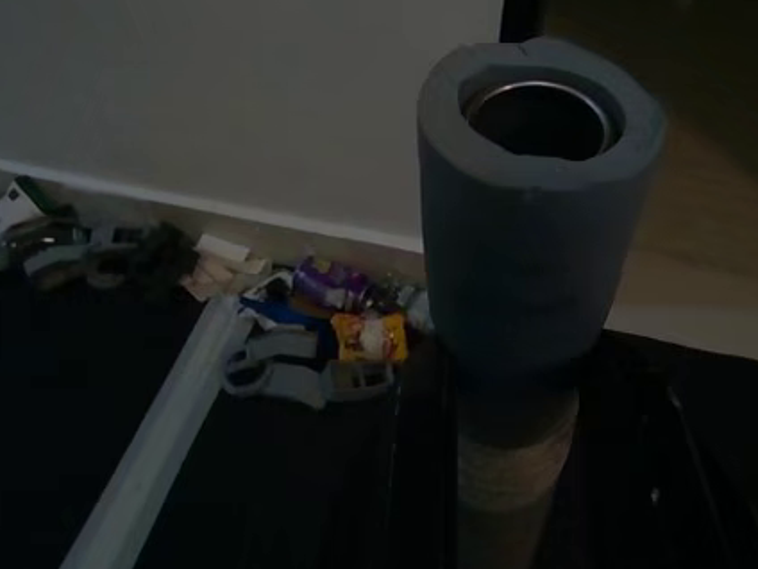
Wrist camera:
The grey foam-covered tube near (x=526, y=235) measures 24 mm across.
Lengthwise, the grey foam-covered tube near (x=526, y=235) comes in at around 40 mm.
